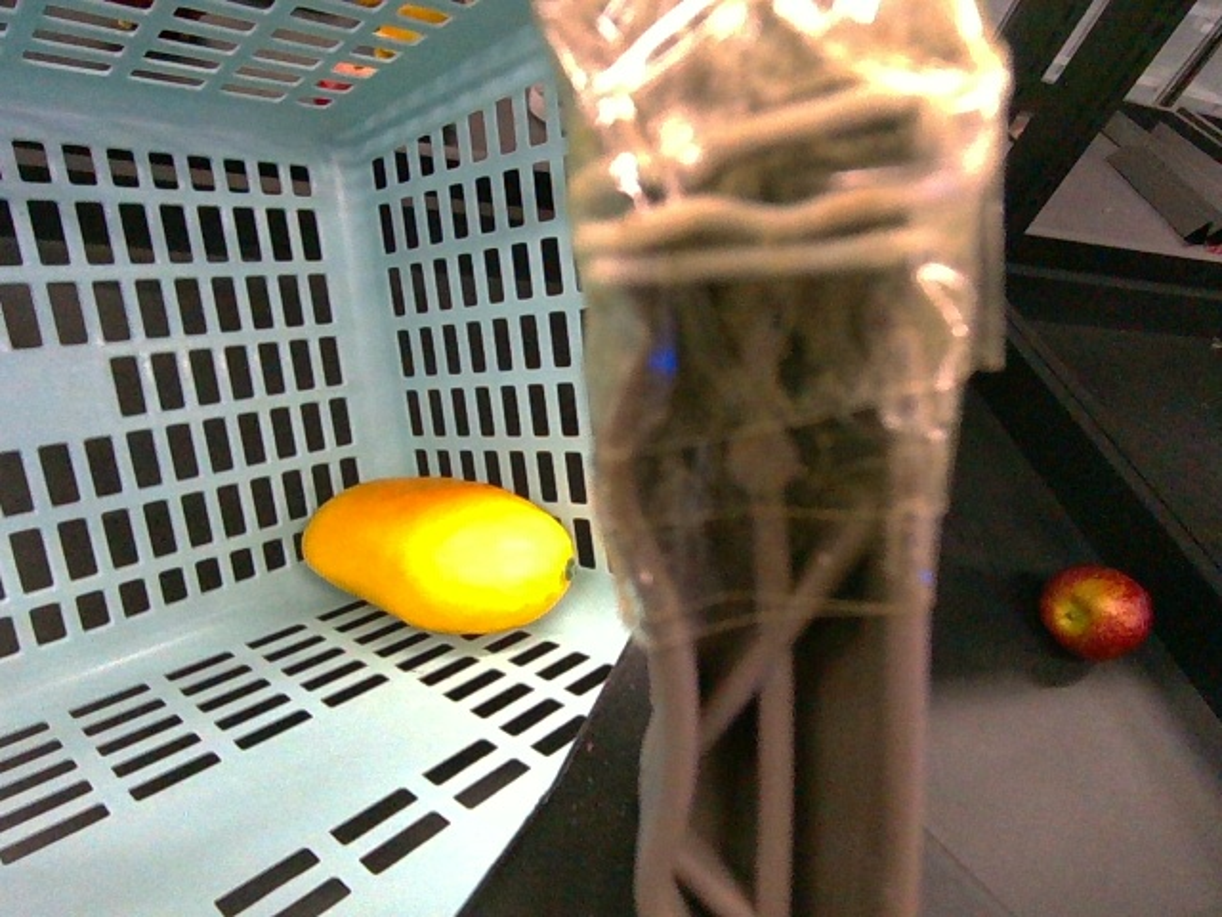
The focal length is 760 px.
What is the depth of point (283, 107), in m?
0.298
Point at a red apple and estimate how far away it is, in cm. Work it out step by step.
Location: (1093, 612)
Opposite edges: (1061, 645), (1129, 578)
Span in pixels = √((1129 - 1061)² + (645 - 578)²) = 95 px
Physical span ≈ 8.6 cm
Depth = focal length · physical span / span in pixels = 760 · 8.6 / 95 = 68.8 cm
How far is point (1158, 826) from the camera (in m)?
0.580
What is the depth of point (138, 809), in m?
0.225
